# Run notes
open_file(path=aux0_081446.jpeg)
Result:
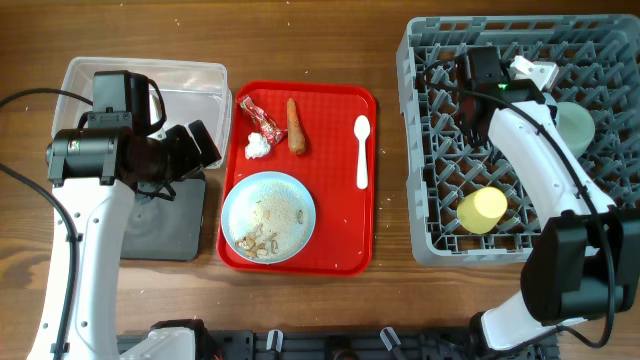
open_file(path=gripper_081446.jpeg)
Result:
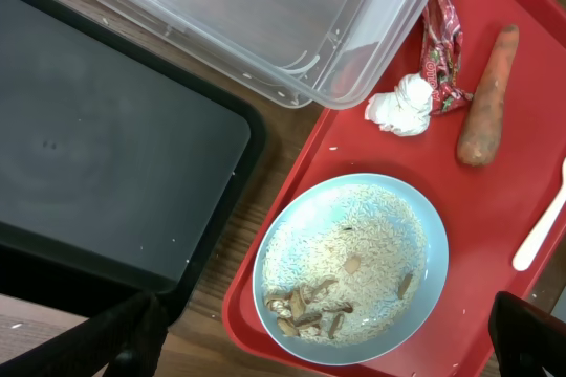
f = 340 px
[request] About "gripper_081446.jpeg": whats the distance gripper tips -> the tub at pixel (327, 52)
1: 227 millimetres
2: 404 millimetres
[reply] 1
